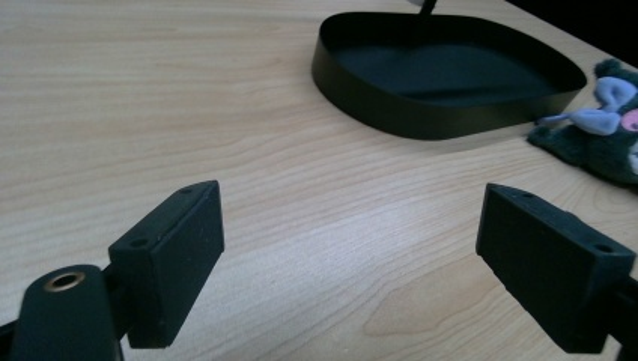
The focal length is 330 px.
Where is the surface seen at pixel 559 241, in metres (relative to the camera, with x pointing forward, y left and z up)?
(0.069, -0.051, -0.013)

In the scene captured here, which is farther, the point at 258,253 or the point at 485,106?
the point at 485,106

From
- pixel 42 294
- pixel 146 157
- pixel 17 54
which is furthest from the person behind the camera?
pixel 17 54

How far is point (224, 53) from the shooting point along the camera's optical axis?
273 millimetres

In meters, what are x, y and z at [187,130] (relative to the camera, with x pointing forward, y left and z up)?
(0.200, 0.081, 0.031)

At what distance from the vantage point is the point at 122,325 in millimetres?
63

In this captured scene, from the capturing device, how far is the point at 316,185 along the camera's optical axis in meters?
0.190

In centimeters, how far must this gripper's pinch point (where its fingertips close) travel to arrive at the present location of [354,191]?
8.0

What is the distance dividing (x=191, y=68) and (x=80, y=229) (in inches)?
5.89

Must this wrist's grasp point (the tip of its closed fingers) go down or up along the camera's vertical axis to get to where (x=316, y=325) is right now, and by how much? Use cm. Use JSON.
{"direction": "down", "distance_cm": 5.3}

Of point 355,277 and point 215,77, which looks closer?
point 355,277

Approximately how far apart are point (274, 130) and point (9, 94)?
0.156m

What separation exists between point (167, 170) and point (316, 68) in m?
0.143

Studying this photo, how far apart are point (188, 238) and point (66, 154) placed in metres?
0.141

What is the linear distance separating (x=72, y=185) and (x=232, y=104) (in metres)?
0.107

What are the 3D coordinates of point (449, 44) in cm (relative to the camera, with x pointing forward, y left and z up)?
(38.2, -15.3, 16.1)

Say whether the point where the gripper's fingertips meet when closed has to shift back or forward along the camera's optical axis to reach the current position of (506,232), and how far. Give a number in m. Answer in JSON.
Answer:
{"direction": "back", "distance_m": 0.028}

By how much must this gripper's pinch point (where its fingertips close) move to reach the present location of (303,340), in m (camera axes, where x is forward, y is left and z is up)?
(0.017, 0.016, -0.056)

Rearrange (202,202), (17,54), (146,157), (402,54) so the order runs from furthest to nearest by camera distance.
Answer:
1. (402,54)
2. (17,54)
3. (146,157)
4. (202,202)

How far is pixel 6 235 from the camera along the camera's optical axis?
0.135m

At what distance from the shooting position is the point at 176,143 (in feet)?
0.625

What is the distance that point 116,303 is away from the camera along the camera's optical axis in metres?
0.061

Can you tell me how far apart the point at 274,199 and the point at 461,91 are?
22.7cm

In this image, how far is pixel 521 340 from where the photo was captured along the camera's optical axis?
149mm

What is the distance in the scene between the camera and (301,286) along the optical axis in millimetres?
146

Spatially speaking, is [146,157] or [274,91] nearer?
[146,157]

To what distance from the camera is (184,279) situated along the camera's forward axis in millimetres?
74
